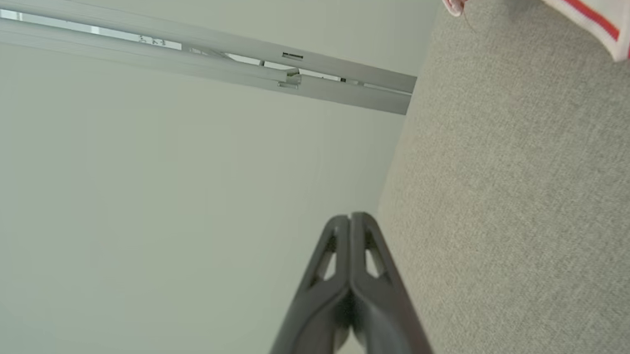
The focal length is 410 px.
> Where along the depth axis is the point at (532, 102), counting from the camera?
~21.6 centimeters.
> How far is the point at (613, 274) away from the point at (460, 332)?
~11.4 centimeters.
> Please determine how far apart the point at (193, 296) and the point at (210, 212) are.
~23.3 centimeters.
